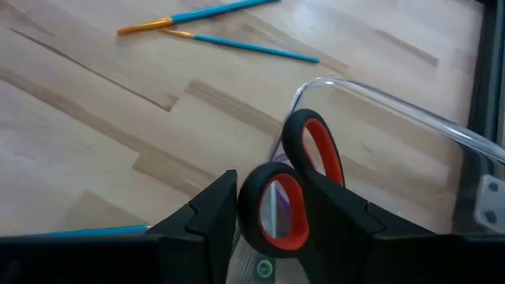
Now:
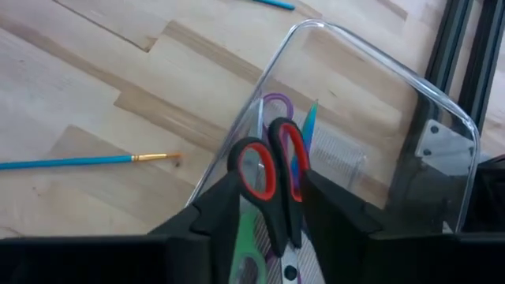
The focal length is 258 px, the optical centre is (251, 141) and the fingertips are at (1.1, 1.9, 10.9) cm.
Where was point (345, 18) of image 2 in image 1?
[372, 69]
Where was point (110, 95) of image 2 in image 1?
[129, 158]
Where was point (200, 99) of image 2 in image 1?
[222, 159]
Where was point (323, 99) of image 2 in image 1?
[355, 154]
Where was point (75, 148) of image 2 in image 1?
[88, 216]
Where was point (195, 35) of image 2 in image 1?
[217, 93]
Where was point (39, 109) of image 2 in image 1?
[56, 173]
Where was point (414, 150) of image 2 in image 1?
[472, 211]
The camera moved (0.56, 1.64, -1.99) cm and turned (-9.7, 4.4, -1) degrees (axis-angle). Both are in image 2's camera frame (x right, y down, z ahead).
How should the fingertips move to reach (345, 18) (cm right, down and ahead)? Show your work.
In image 1: (372, 69)
Lens distortion: small
Corrected for the turn = (372, 69) rotated by (9.7, -4.4, 1) degrees = (357, 25)
Parallax in x = 357 − 345 = 12 px
Pixels from centre = 357 − 251 = 106 px
Depth = (focal length × move right − pixels from centre × move ahead) / parallax = (258 × 0.56 − 106 × (-1.99)) / 12 = (144.48 − (-210.94)) / 12 = 355.42 / 12 = 29.6 cm
Right of the camera = (x − centre x) × depth / focal length = (345 − 251) × 29.6 / 258 = 10.8 cm
Down from the camera = (y − centre y) × depth / focal length = (18 − 141) × 29.6 / 258 = -14.1 cm
Offset = (right, down, depth) − fingertips = (10.8, -14.1, 29.6) − (1.1, 1.9, 10.9) = (9.7, -16.0, 18.7) cm
Between the fingers? no
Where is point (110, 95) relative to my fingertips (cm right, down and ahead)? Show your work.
In image 1: (129, 158)
Lens distortion: small
Corrected for the turn = (129, 158) rotated by (9.7, -4.4, 1) degrees = (103, 112)
Parallax in y = 112 − 95 = 17 px
Pixels from centre = 112 − 141 = -29 px
Depth = (focal length × move down − pixels from centre × move ahead) / parallax = (258 × 1.64 − (-29) × (-1.99)) / 17 = (423.12 − 57.71) / 17 = 365.41 / 17 = 21.5 cm
Right of the camera = (x − centre x) × depth / focal length = (110 − 251) × 21.5 / 258 = -11.8 cm
Down from the camera = (y − centre y) × depth / focal length = (95 − 141) × 21.5 / 258 = -3.8 cm
Offset = (right, down, depth) − fingertips = (-11.8, -3.8, 21.5) − (1.1, 1.9, 10.9) = (-12.9, -5.7, 10.6) cm
Between the fingers? no
